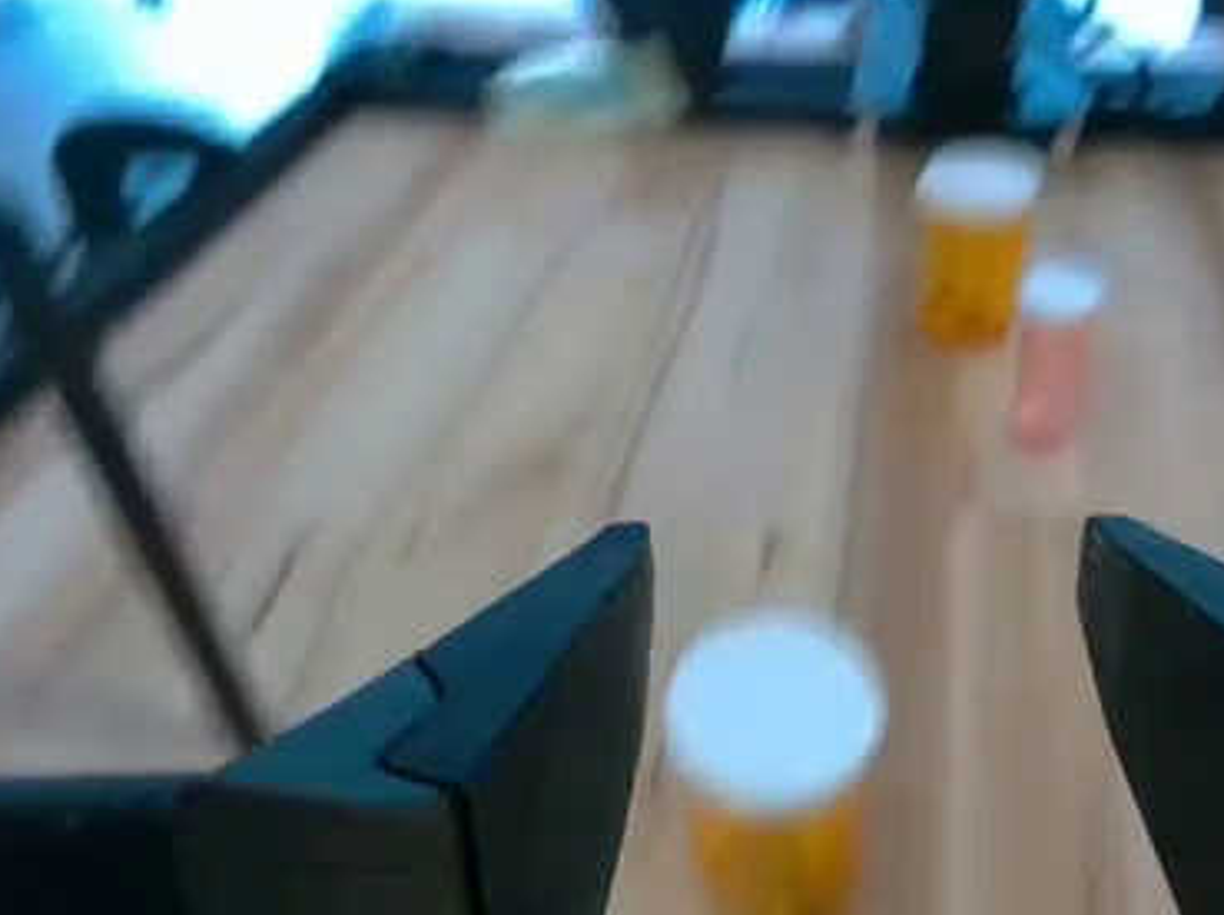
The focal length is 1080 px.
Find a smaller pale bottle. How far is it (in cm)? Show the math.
Location: (1063, 290)
Opposite edges: (1031, 452), (1070, 260)
Apparent span = sqrt((1070 - 1031)**2 + (452 - 260)**2) = 196 px
Real span ~ 7.0 cm
Depth = focal length * real span / apparent span = 1080 * 7.0 / 196 = 38.6 cm
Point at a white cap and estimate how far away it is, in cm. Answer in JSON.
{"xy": [774, 687], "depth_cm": 22.4}
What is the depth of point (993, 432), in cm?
39.4
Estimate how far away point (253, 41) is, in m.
3.096
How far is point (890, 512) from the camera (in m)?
0.362
